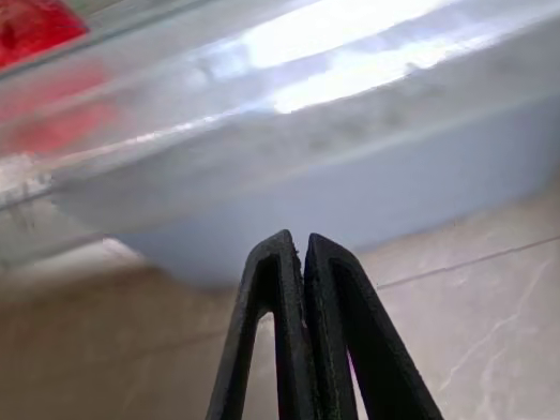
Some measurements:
<question>The spot at 195,314 — depth in meters? No need to be exact. Leave out the unit.</question>
<answer>1.24</answer>
<question>Determine the distance from the spot at 183,98 to the spot at 195,314. Answer in meters. No need to be exact. Leave out the unit.</question>
<answer>0.98</answer>
<question>The spot at 80,171 vs the spot at 523,243: is the first one nearer the camera?</question>
<answer>yes</answer>
<question>Distance of the spot at 80,171 relative to the spot at 523,243 in meters? No need to be exact. Leave out the unit.</question>
<answer>0.98</answer>
